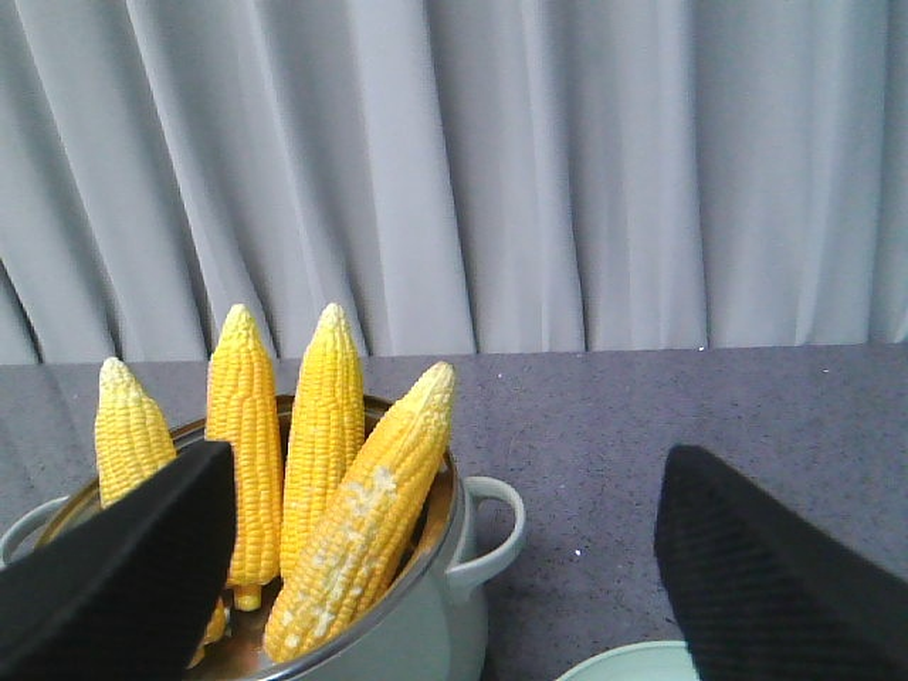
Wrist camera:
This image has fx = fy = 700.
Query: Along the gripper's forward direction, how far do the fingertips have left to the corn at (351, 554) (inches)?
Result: Estimated 7.9 in.
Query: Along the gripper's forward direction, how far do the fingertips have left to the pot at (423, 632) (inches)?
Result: Estimated 6.3 in.
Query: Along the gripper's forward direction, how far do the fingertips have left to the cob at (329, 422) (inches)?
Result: Estimated 11.3 in.
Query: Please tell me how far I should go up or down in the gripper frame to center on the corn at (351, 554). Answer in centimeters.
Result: For the arm to point straight at the corn at (351, 554), its up/down shift in the end effector's frame is 17.3 cm down.
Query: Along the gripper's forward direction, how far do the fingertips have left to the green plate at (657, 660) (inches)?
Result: Estimated 7.9 in.
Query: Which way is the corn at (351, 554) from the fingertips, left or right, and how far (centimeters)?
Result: 4.8 cm left or so.
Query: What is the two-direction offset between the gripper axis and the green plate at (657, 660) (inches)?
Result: Move the gripper 4.7 in right and 9.7 in down.
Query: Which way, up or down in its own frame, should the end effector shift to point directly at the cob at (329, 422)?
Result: In gripper coordinates, the vertical direction toward the cob at (329, 422) is down.
